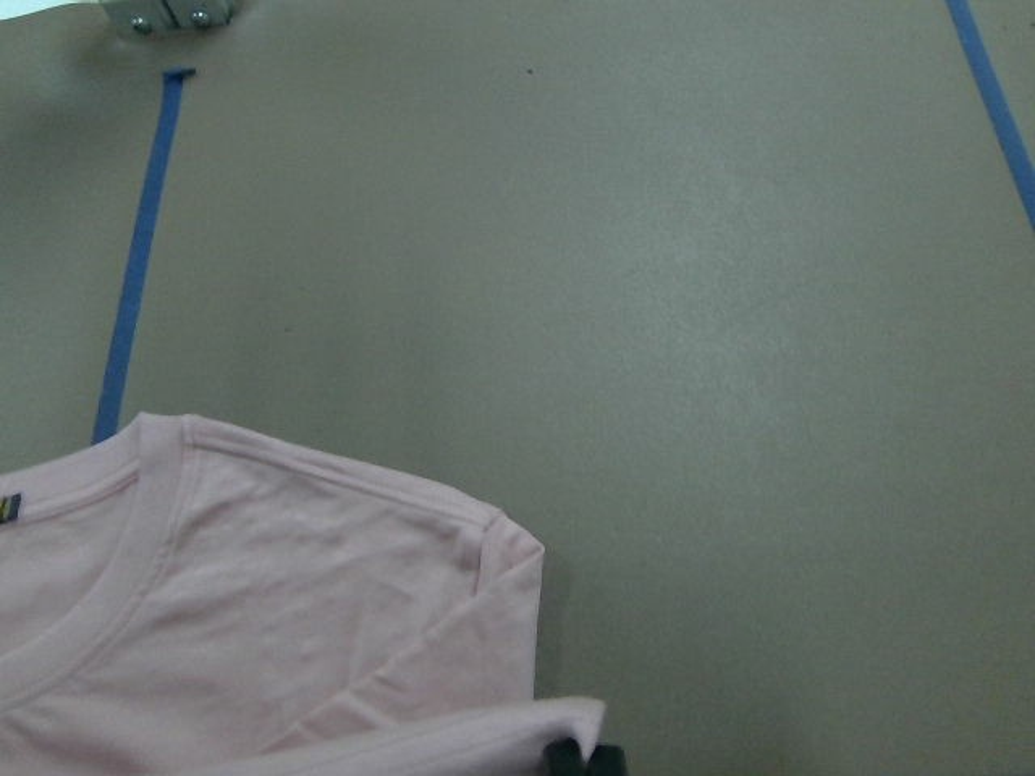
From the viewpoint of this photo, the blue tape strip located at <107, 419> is 31.2 centimetres away.
